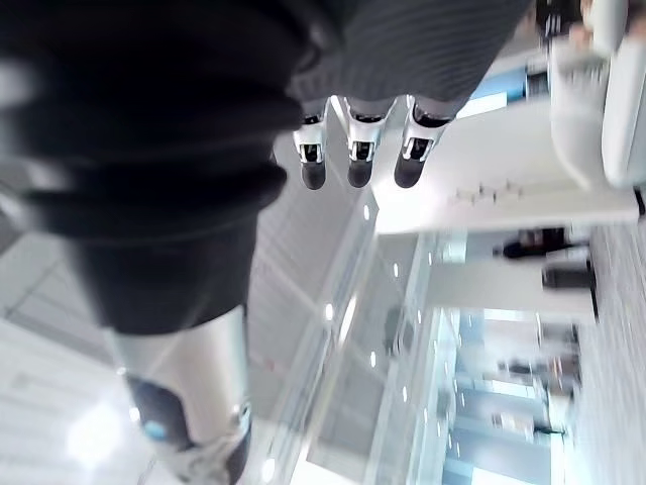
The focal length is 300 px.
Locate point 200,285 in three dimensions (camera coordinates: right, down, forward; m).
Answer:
(-0.025, 0.007, 0.068)

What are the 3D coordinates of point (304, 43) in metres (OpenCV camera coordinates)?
(-0.002, -0.039, 0.056)

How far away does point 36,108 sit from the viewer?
4.5 cm

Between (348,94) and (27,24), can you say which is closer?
(27,24)

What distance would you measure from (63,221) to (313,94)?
0.202 feet

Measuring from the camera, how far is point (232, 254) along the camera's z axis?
69mm

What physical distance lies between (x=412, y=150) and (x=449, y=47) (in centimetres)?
8.9

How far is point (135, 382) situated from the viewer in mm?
80

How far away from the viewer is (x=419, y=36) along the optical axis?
0.209 feet

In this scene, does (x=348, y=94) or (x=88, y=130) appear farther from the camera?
(x=348, y=94)

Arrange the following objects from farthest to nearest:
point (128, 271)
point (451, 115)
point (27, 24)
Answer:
point (451, 115) → point (128, 271) → point (27, 24)

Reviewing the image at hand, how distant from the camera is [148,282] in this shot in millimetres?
64

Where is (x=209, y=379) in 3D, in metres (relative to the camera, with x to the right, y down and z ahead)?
(-0.028, 0.033, 0.082)

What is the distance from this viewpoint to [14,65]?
0.042 metres

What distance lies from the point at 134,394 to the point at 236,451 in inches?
1.58

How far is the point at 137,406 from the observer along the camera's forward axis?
8.4 centimetres

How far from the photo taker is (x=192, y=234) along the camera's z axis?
0.197 ft

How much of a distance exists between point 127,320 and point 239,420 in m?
0.050

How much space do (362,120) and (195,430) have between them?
0.136m

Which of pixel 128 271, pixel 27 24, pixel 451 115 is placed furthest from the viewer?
pixel 451 115

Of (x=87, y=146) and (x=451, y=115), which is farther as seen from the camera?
(x=451, y=115)

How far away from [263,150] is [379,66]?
3.5 centimetres

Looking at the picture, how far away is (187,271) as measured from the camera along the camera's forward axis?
65mm
